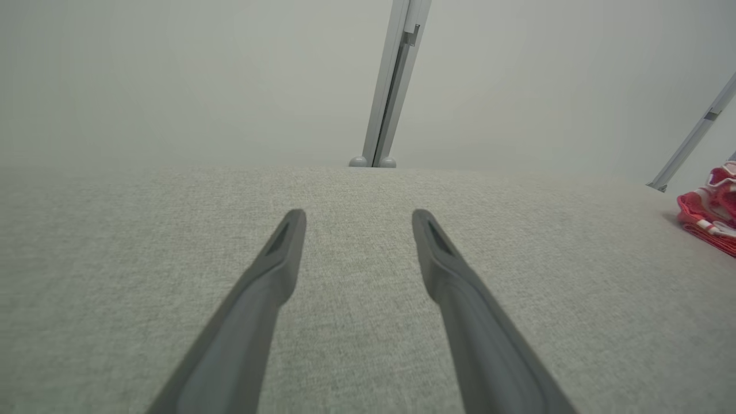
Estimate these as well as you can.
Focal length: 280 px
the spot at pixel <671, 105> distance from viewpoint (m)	0.76
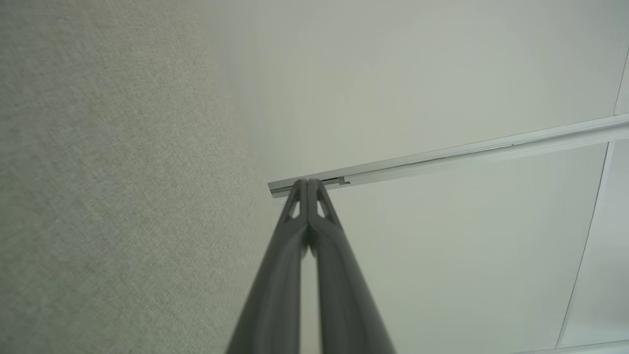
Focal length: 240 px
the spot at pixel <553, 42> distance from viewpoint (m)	0.55
